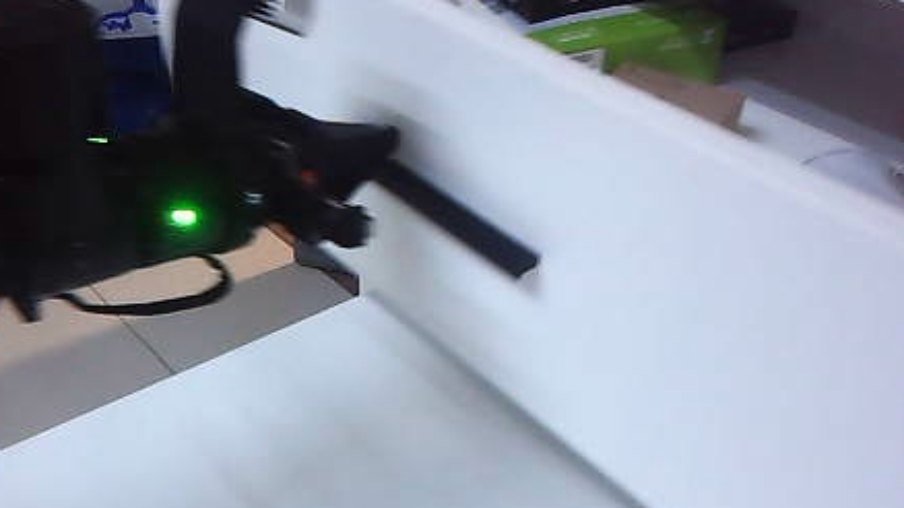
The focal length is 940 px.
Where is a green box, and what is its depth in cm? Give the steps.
Location: (678, 38)
Edges: (525, 24), (722, 45)
Apparent span = sqrt((722 - 525)**2 + (45 - 24)**2) = 198 px
Physical span ~ 12.7 cm
Depth = focal length * physical span / apparent span = 940 * 12.7 / 198 = 60.3 cm
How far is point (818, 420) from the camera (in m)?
0.365
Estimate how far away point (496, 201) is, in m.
0.455
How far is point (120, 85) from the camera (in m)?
2.603
